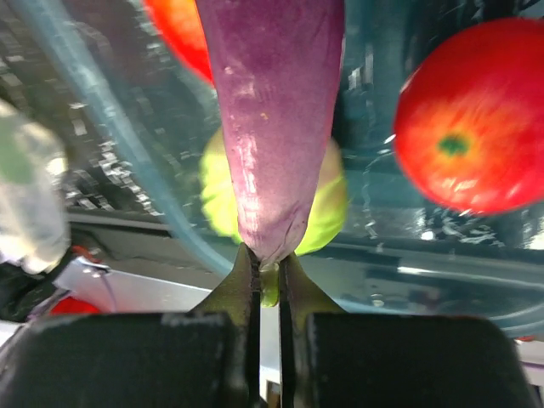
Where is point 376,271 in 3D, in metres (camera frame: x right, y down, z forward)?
(0.101, 0.064, 0.332)

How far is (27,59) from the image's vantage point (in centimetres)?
28.1

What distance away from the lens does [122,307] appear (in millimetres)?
776

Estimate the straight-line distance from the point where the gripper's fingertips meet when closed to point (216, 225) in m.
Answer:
0.078

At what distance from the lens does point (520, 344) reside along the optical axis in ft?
0.106

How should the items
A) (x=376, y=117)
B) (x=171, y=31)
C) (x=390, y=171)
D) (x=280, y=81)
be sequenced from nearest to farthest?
(x=280, y=81) → (x=171, y=31) → (x=376, y=117) → (x=390, y=171)

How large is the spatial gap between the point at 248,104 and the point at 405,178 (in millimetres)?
177

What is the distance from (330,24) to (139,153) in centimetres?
28.1

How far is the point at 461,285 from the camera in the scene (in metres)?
0.298

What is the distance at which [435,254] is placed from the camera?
287 millimetres

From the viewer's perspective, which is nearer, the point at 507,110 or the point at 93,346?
the point at 93,346

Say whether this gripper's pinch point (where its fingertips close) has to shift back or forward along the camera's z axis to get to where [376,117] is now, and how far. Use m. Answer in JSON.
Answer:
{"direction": "forward", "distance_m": 0.062}

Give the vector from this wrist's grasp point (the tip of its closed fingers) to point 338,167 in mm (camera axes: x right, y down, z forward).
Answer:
(38, -42, 39)

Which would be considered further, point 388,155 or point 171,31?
point 388,155

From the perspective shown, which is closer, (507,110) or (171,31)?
(507,110)

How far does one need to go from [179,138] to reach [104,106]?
2.93 inches

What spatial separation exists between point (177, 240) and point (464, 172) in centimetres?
36.7

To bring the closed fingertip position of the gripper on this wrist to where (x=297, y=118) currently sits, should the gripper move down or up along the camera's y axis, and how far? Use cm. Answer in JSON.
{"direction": "up", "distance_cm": 4.5}

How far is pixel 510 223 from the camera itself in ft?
0.774

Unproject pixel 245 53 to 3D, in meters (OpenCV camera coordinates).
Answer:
(-0.008, -0.040, 0.086)

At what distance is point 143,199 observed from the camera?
389mm

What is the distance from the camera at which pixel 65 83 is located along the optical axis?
28.7cm

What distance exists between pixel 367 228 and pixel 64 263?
50.0 centimetres

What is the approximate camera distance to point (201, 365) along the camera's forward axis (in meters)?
0.043

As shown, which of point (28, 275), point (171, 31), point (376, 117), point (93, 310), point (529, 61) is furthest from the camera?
point (93, 310)

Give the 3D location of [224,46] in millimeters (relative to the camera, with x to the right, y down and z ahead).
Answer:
(-13, -42, 87)

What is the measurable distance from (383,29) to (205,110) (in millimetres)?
140
